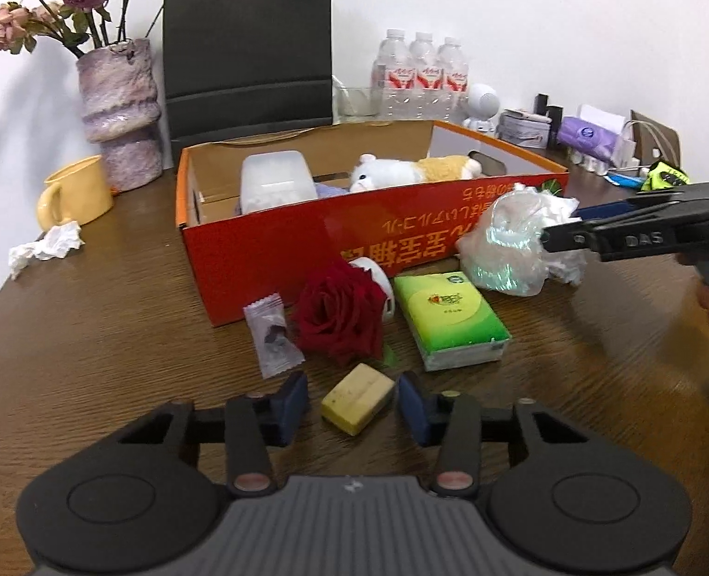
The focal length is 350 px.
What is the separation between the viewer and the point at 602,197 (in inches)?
17.58

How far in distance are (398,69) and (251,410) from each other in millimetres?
628

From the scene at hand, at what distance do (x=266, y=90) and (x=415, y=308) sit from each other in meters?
0.428

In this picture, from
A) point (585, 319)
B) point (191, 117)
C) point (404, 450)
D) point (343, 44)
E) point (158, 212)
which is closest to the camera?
point (404, 450)

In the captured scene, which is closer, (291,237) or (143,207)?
(291,237)

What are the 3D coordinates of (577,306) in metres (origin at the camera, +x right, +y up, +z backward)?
(0.169, -0.013, -0.224)

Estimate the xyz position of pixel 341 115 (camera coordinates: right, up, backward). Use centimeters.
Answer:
(-2.3, 31.2, -57.0)

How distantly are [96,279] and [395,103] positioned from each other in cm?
56.3

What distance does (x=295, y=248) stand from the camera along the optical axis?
7.72 inches

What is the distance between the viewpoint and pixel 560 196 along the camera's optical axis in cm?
27.9

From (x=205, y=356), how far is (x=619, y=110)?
131.3cm

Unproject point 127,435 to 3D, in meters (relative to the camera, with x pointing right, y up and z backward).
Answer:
(-0.059, -0.038, -0.070)

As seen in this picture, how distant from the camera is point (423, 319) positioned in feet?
0.601

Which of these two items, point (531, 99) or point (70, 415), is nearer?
point (70, 415)

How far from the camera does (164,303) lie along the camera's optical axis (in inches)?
8.95

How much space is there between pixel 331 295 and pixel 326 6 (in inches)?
18.48

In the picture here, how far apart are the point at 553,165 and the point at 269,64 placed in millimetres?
403

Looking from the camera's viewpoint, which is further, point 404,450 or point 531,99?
point 531,99

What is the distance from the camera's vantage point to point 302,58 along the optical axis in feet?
1.402

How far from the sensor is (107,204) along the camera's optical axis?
384 mm

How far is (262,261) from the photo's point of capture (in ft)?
0.630

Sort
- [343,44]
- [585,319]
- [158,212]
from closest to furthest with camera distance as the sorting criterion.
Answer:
[585,319]
[158,212]
[343,44]

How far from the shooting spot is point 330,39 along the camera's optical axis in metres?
0.417
